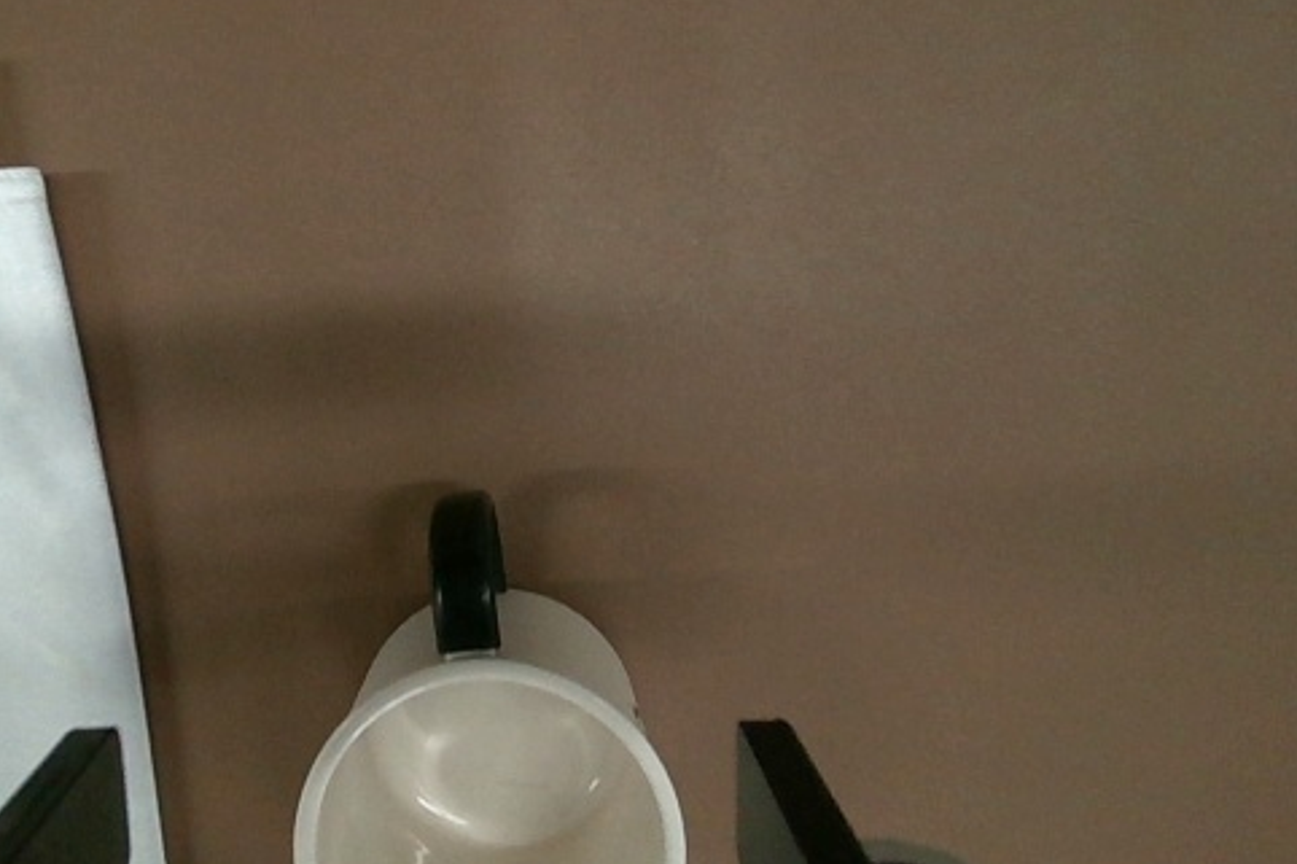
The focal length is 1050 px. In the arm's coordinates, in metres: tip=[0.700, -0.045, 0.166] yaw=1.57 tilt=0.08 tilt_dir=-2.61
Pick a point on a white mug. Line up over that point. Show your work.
White mug: at (493, 830)
Going straight down, the gripper lands at: (473, 569)
Offset right in the picture: about 0.001 m
Offset up in the picture: about -0.099 m
Picture right, in the arm's axes = (cos(yaw), sin(yaw)) = (cos(1.57), sin(1.57)) = (0.001, 1.000)
Picture up, in the arm's axes = (-sin(yaw), cos(yaw)) = (-1.000, 0.001)
Move = offset right * picture right + offset up * picture up = 0.001 * (0.001, 1.000) + (-0.099) * (-1.000, 0.001) = (0.099, 0.001) m
New position = tip + move = (0.700, -0.045) + (0.099, 0.001) = (0.799, -0.044) m
Length of the move = sqrt(0.099^2 + 0.001^2) = 0.099 m
Already lined up (within 0.02 m)? 0.099 >= 0.02, so no
